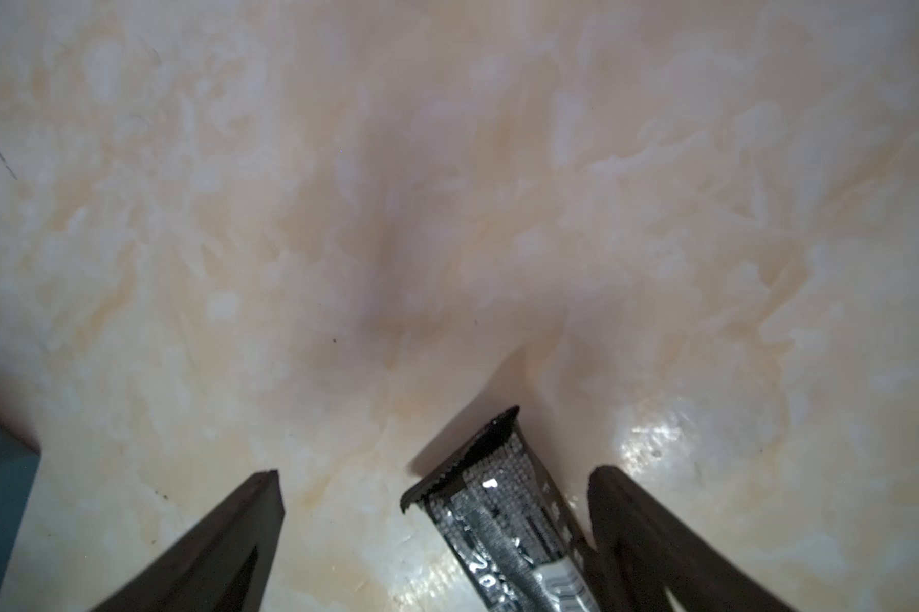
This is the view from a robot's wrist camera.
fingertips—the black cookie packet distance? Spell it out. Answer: three centimetres
